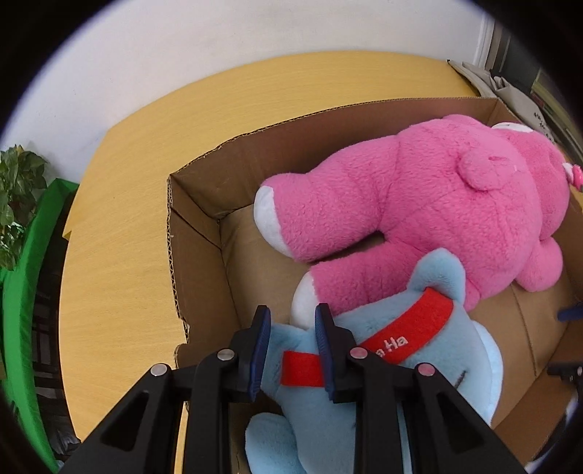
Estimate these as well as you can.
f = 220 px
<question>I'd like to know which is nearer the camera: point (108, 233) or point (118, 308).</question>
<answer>Point (118, 308) is the nearer one.</answer>
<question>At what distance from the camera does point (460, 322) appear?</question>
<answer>That's 3.6 in.</answer>
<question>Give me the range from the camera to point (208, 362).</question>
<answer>Roughly 2.8 in from the viewpoint.</answer>
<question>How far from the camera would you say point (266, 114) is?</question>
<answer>Point (266, 114) sits about 11.4 in away.</answer>
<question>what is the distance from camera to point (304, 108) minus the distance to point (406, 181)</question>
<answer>About 6.2 in further away.</answer>
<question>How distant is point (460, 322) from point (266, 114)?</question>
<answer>Straight line: 13.4 in.</answer>
